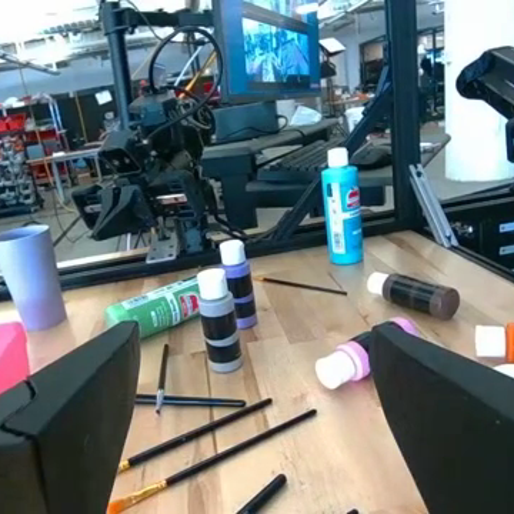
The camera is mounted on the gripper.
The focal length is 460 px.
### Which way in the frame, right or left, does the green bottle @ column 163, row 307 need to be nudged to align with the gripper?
right

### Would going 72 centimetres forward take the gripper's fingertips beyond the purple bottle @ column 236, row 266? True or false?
true

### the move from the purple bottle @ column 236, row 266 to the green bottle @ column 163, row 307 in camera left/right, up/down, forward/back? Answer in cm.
left by 8.1; down by 4.7; forward by 3.5

